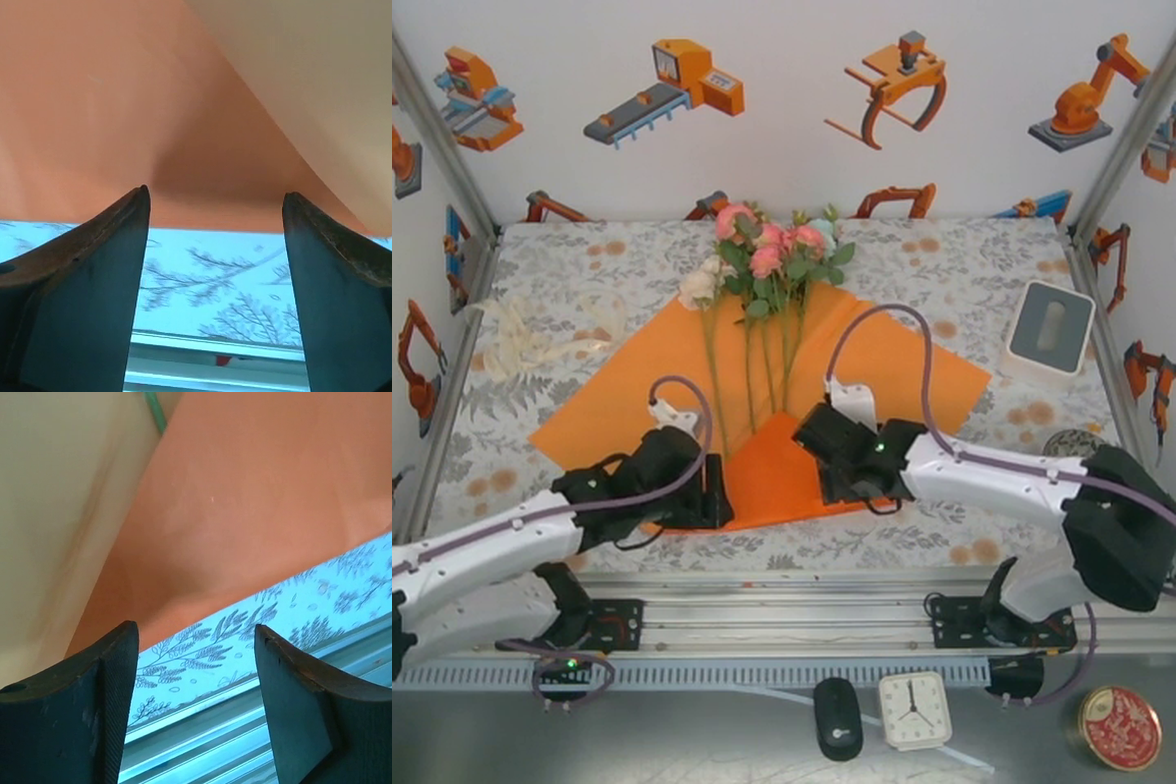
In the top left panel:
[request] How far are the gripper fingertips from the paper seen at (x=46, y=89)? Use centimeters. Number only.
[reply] 8.9
